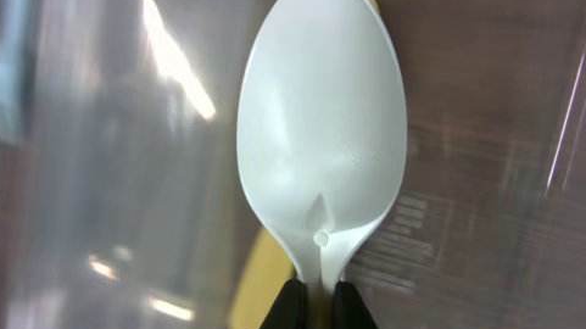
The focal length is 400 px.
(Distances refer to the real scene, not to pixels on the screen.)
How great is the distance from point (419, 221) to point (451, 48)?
71mm

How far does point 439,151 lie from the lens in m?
0.156

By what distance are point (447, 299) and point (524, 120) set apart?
0.078 meters

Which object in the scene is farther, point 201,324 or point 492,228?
point 201,324

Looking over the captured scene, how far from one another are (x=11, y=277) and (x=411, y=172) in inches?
8.79

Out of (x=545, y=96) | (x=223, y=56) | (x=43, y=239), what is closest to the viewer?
(x=545, y=96)

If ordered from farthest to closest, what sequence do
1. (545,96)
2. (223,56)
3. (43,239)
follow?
(43,239), (223,56), (545,96)

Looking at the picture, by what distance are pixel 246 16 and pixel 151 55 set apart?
52mm

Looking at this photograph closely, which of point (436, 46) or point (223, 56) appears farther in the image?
point (223, 56)

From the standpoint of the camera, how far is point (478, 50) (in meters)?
0.149

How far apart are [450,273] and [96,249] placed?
17.3 centimetres

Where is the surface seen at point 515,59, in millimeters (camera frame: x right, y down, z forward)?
(86, -41, 145)

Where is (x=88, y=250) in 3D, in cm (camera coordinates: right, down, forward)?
(-10.5, 4.4, 21.2)

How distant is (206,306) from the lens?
0.634 ft

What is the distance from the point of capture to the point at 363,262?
16.8 cm

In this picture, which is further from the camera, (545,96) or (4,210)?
(4,210)

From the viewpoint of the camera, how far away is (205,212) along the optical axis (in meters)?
0.190

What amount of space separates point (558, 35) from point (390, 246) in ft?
0.343

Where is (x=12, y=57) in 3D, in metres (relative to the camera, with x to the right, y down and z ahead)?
(-0.146, -0.056, 0.213)

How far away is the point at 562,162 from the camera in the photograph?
0.468 ft

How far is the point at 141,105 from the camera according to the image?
0.197 m

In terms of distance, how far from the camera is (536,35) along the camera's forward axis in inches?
5.61

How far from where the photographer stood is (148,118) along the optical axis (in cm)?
19.6
